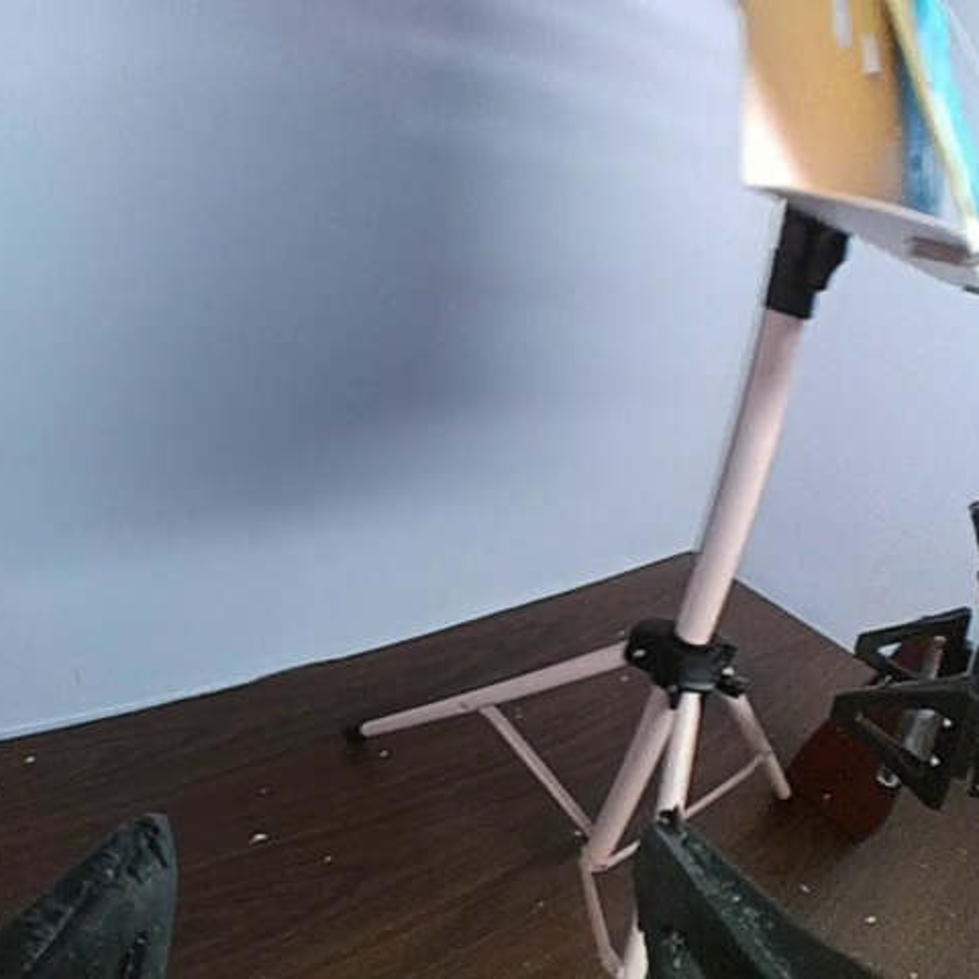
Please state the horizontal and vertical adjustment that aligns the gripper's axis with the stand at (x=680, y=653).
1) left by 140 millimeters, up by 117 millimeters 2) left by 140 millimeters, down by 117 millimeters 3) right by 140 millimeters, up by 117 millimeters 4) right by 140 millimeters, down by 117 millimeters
4)
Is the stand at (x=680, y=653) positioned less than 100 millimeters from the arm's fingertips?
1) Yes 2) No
2)
